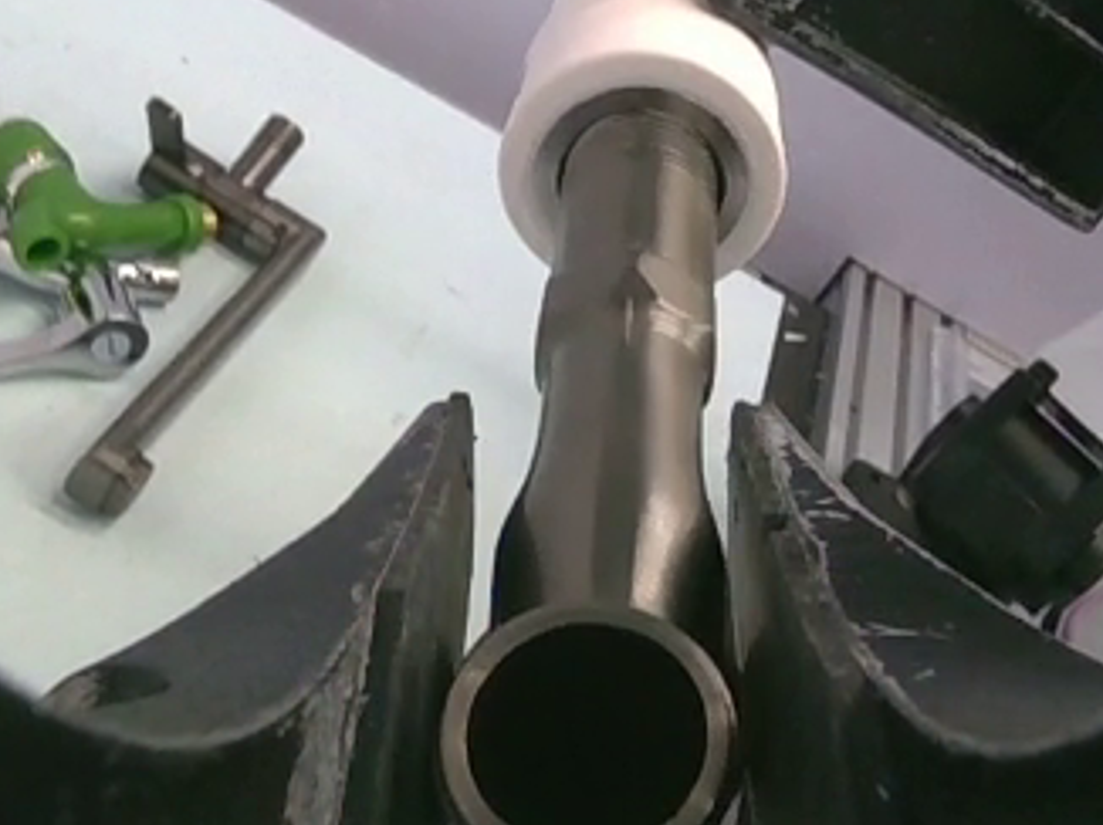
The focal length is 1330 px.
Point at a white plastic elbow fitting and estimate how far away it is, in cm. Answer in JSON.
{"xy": [627, 28], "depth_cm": 17.0}
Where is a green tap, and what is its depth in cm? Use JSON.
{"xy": [62, 224], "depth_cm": 52.2}
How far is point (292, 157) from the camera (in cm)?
69.0
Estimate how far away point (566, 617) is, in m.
0.102
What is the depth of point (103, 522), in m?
0.472
